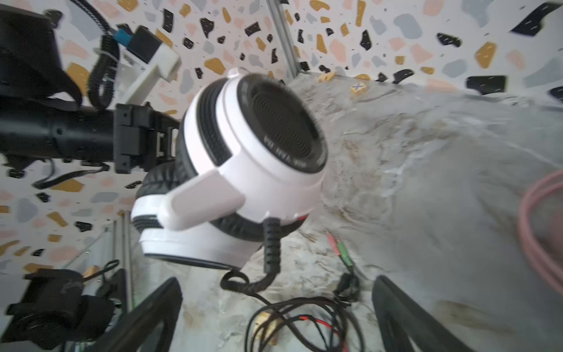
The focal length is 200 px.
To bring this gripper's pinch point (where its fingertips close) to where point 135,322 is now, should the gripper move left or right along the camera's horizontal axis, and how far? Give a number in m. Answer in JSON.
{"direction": "left", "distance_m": 0.047}

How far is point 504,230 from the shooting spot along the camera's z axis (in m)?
0.234

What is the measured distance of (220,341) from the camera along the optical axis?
28.9cm

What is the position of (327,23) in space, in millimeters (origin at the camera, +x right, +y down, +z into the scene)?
(135, -378, 530)

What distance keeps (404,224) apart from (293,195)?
0.262 meters

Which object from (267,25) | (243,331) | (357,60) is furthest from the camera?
(267,25)

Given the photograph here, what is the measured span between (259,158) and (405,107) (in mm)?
441

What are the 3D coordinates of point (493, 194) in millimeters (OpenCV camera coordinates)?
(285, 25, 259)

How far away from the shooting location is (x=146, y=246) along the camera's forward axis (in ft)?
0.328

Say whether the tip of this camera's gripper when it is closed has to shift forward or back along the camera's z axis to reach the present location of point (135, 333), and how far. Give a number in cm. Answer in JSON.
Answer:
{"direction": "back", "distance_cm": 3.0}

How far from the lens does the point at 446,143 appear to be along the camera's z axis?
0.327 m

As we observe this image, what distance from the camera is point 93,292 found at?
45.4 cm

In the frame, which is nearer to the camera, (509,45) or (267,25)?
(509,45)

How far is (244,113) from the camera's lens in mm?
86

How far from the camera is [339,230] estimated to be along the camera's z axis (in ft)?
1.028

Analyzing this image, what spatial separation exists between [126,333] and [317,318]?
0.255 metres

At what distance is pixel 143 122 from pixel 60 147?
8.4 cm

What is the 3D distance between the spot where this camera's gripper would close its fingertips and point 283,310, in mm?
220

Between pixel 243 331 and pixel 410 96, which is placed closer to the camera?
pixel 243 331

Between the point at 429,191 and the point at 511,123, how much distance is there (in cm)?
16.7

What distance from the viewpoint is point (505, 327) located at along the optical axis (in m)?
0.192

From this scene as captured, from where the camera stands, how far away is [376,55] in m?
0.483

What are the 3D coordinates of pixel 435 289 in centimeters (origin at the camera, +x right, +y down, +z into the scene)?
(18.4, 12.4, 22.8)

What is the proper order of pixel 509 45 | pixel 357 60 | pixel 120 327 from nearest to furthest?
pixel 120 327, pixel 509 45, pixel 357 60

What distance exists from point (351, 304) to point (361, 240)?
0.266ft

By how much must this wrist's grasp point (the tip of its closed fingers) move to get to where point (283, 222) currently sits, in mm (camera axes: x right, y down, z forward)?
(4, -28, 4)

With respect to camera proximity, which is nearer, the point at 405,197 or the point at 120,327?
the point at 120,327
